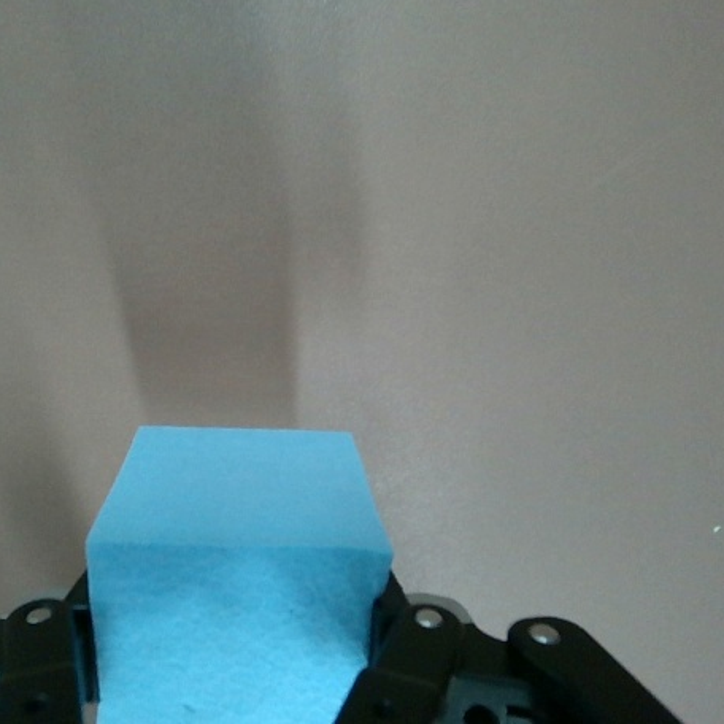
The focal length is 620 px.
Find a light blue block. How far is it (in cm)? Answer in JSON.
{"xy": [240, 548], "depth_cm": 11.3}
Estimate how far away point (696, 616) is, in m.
0.274
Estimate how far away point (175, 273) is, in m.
0.245
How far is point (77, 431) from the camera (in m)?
0.260
